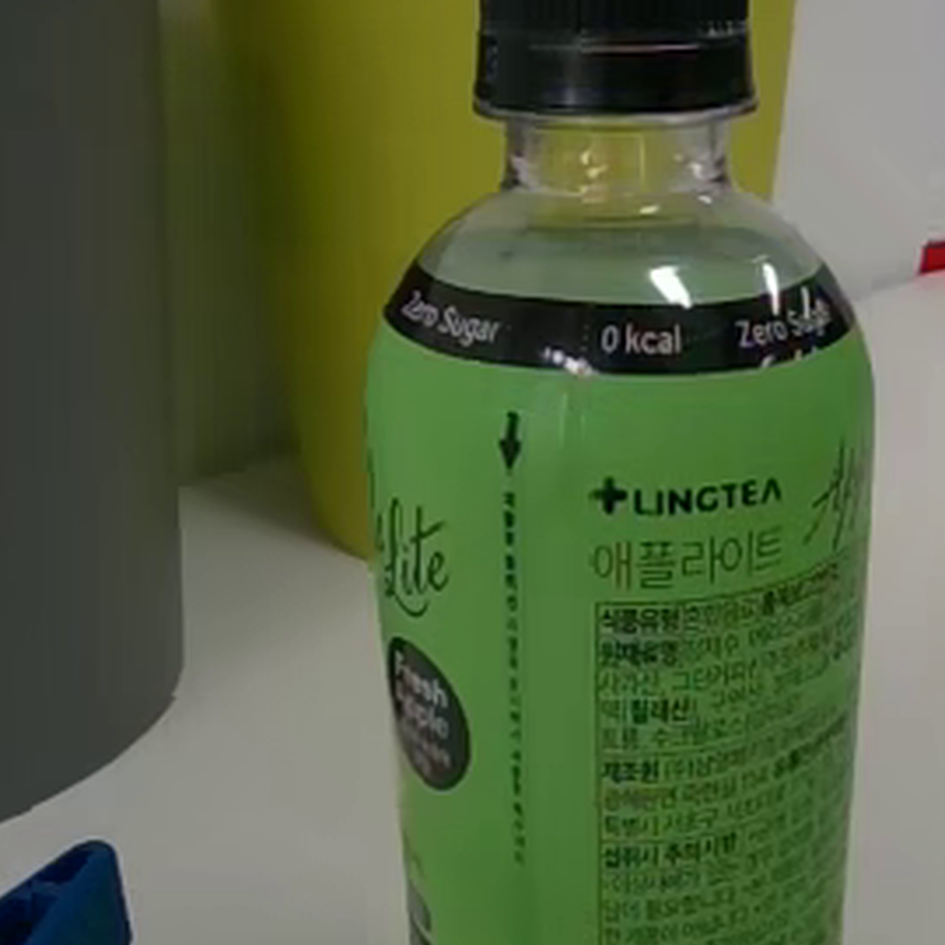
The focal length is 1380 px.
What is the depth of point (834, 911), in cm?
18.9
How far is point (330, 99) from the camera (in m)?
0.40
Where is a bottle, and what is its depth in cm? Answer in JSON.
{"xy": [621, 467], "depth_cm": 14.4}
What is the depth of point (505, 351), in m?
0.15
